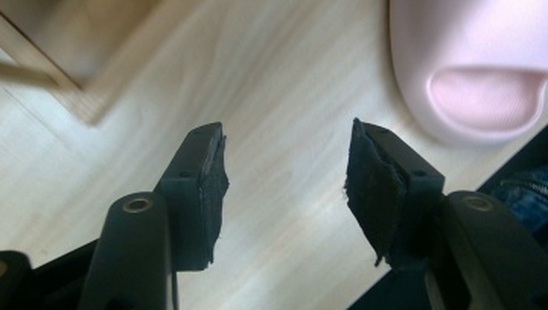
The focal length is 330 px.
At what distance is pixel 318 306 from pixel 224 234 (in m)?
0.109

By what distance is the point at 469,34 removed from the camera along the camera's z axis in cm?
22.2

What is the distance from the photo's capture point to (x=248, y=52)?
0.271 meters

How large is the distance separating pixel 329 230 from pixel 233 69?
16.1 cm

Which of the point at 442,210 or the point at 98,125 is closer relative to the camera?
the point at 442,210

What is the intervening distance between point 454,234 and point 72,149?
0.970ft

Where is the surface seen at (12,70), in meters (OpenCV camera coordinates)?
(-0.183, -0.059, 0.226)

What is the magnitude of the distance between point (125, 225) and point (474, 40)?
243 millimetres

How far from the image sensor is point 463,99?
259 millimetres

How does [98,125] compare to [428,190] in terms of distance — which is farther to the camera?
[98,125]

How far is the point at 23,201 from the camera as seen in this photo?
11.05 inches

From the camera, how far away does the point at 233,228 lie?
0.948 ft

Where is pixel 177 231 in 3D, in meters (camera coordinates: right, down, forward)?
(-0.024, 0.019, 0.082)

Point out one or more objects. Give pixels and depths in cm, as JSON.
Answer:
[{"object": "counter", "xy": [96, 189], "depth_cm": 28.1}, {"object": "wooden rack", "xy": [72, 44], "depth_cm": 26.5}]

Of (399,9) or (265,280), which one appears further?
(265,280)

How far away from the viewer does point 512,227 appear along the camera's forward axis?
6.8 cm

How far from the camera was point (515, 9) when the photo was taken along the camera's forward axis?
211mm

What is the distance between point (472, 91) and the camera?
0.259 m
